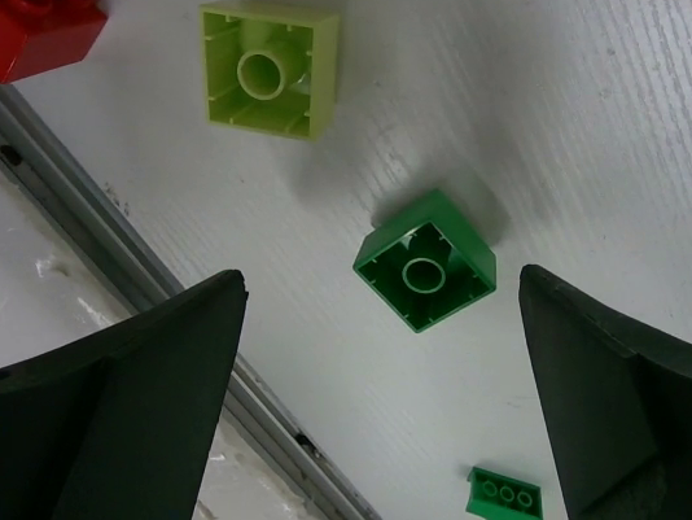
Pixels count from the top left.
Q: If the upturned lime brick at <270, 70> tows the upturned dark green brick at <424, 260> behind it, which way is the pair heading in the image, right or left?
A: left
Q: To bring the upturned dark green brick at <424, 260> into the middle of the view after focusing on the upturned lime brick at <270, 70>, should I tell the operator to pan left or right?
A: right
